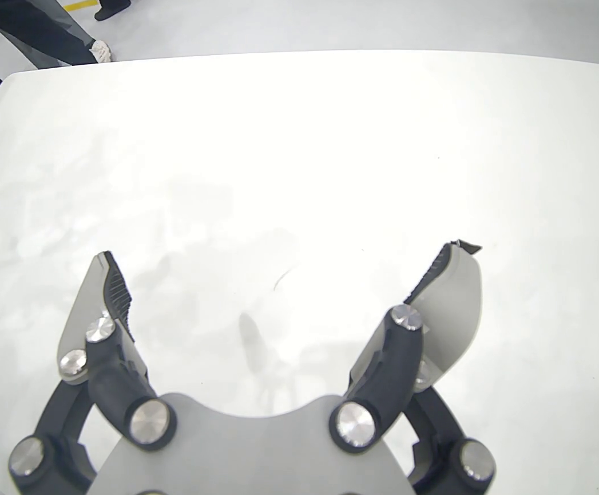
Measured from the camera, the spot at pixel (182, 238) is 29.3 cm away.
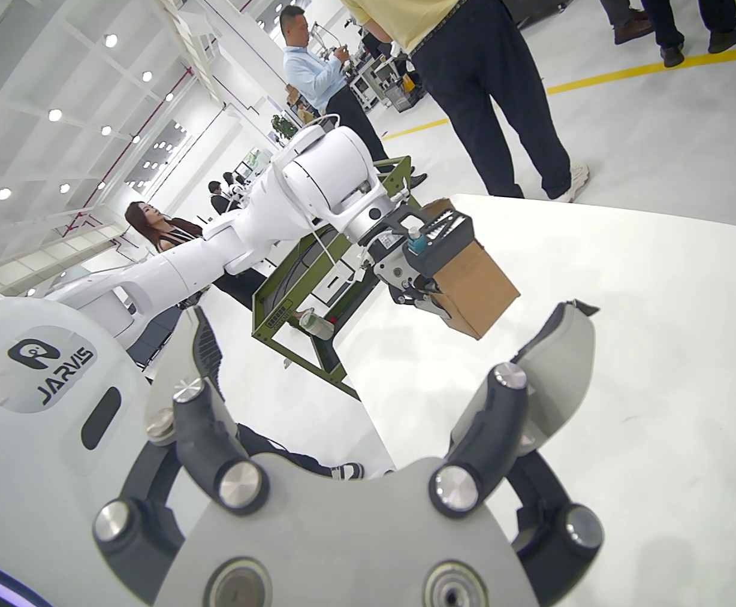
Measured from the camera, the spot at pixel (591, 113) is 145.3 cm away.
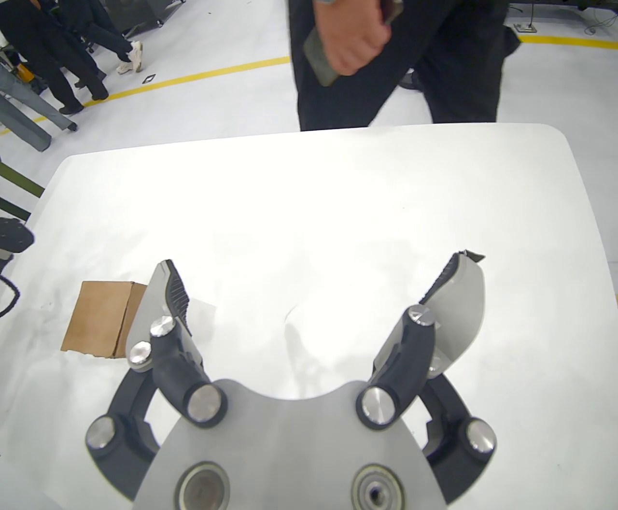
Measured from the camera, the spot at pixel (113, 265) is 37.3 cm away.
